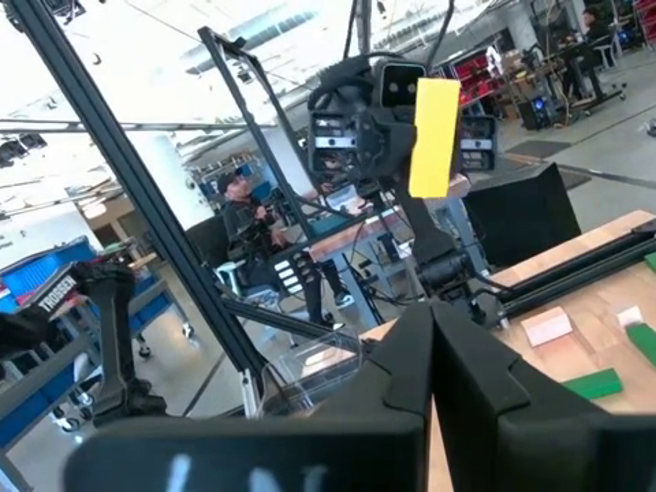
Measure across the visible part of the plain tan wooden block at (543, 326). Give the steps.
Real size: about 6.4 cm
Opposite edges: (526, 334), (568, 317)
Size in the image = sqrt((568 - 526)^2 + (334 - 317)^2) = 45 px
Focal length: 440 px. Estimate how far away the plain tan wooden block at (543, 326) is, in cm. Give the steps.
Depth = focal length * real size / size in the image = 440 * 6.4 / 45 = 62.6 cm
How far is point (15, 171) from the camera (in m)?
4.02
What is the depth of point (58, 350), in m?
3.40
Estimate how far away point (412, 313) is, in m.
0.09
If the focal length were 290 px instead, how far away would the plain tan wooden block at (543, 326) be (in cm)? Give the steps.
Depth = focal length * real size / size in the image = 290 * 6.4 / 45 = 41.2 cm
